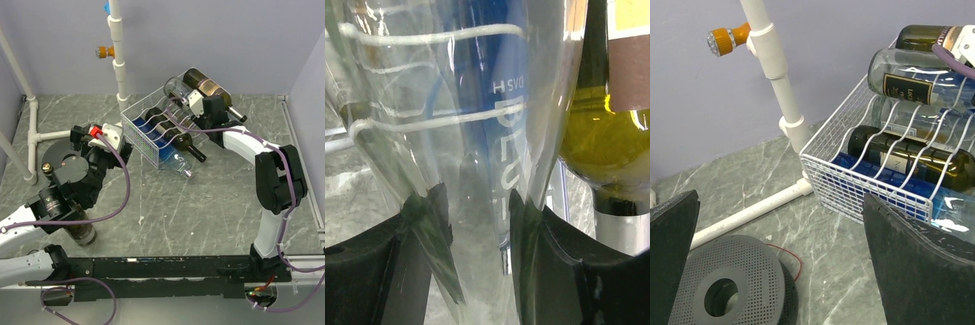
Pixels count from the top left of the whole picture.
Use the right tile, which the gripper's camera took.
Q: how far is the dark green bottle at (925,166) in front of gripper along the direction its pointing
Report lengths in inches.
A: 8in more.
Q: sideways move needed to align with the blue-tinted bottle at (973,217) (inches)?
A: Maybe 10in to the right.
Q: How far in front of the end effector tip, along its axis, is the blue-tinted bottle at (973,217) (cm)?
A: About 11cm.
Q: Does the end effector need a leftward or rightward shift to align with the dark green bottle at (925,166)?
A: For the dark green bottle at (925,166), it's right.
